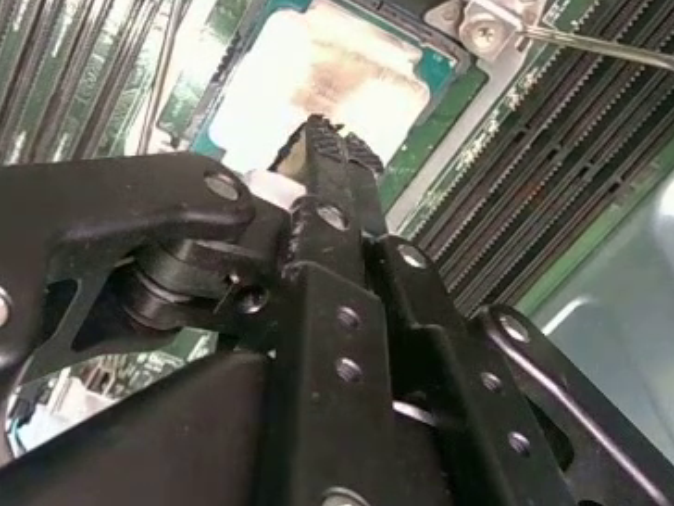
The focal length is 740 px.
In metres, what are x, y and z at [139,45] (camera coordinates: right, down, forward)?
(-0.046, -0.049, 0.168)

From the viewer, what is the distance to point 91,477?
61 millimetres

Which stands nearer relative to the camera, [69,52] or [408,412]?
[408,412]

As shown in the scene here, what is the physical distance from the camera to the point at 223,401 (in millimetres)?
77

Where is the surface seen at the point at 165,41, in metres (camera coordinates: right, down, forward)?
(-0.040, -0.050, 0.168)

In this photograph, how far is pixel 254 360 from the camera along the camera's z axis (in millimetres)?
85

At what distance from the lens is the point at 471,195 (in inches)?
7.72

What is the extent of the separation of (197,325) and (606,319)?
12.9cm

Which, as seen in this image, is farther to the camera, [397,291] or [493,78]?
[493,78]

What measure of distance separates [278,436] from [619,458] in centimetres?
5.9

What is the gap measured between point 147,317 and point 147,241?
0.01m

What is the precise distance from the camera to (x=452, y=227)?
0.20m

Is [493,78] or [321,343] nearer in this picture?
[321,343]

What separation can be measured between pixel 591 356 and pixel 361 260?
10.8cm

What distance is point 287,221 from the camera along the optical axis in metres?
0.12

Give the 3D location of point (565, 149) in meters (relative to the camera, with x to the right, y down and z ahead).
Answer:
(0.057, -0.026, 0.188)

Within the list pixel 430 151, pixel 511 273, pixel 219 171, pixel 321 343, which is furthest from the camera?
pixel 511 273

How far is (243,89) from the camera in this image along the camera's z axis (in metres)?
0.17

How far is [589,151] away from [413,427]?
0.12 m

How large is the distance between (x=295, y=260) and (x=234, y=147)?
0.273 ft

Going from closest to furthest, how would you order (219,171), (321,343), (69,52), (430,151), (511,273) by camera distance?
(321,343) < (219,171) < (69,52) < (430,151) < (511,273)

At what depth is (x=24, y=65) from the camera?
0.553 feet

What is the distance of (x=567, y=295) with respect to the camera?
216 millimetres
